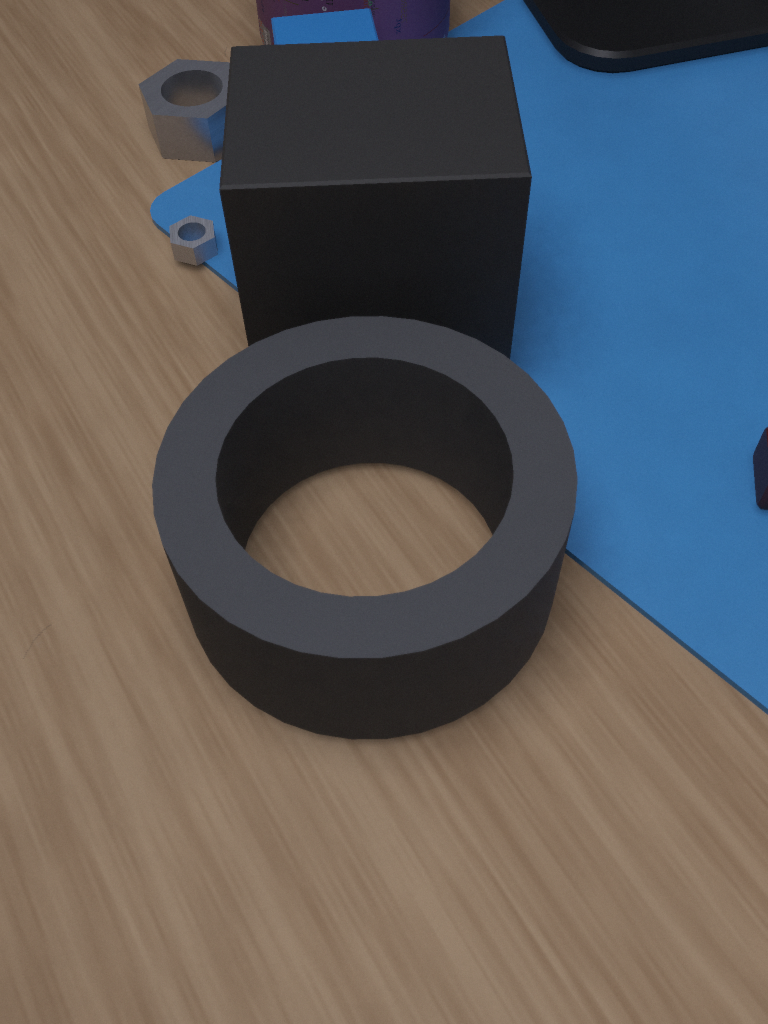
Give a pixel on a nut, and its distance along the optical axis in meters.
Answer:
[187,123], 0.397 meters

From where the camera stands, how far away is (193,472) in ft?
0.85

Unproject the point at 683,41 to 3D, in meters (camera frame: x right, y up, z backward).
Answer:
(0.128, 0.201, -0.431)

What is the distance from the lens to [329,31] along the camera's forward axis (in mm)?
388

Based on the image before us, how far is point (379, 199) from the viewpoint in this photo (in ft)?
0.88

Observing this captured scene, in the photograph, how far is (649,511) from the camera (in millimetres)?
307

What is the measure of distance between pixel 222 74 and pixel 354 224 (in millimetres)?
179

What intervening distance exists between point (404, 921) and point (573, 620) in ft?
0.31

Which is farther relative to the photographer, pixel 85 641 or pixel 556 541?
pixel 85 641

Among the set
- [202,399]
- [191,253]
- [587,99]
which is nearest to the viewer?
[202,399]

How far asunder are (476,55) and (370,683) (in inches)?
7.25

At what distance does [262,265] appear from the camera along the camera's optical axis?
28.4cm

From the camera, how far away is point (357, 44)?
298 millimetres

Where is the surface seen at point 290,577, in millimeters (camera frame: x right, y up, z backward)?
(-28, -19, -299)

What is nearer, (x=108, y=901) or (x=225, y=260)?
(x=108, y=901)

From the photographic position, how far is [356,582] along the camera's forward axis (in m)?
0.30

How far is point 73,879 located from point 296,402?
0.14 meters

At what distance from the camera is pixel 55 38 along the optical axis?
0.47 m
